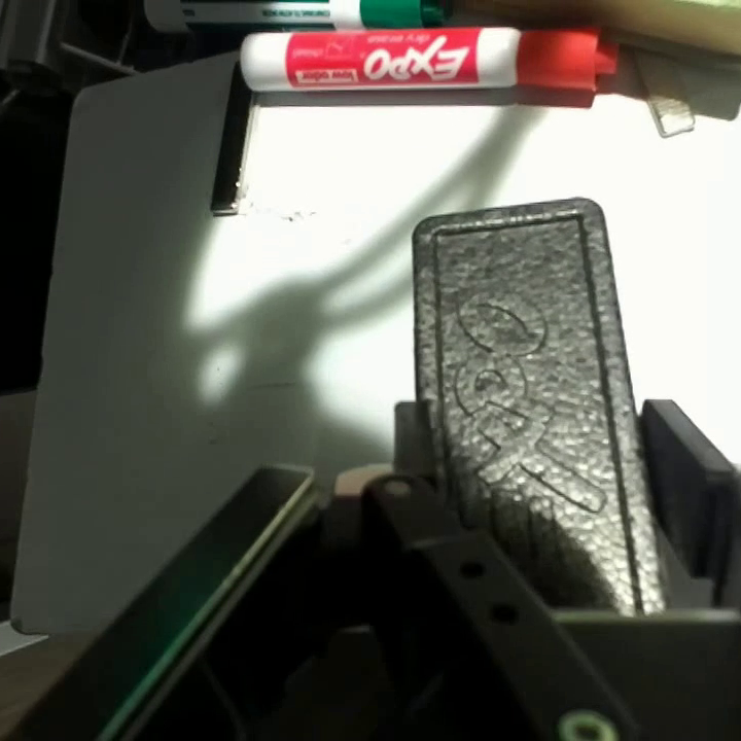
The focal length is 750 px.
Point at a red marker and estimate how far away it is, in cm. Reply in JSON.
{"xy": [445, 58], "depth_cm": 23.1}
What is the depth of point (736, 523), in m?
0.118
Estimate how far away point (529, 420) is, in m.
0.171
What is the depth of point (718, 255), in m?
0.211
